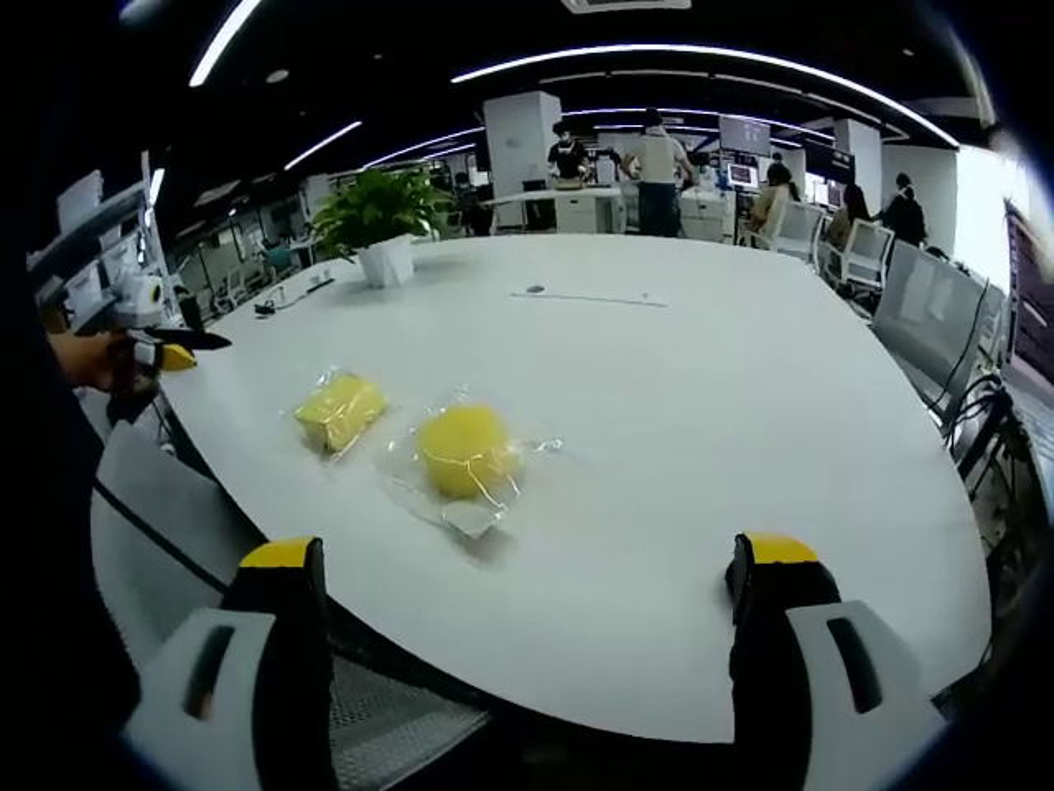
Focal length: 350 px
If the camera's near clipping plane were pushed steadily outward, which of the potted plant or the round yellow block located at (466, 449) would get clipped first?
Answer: The round yellow block.
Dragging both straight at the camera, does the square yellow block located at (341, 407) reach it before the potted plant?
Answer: Yes.
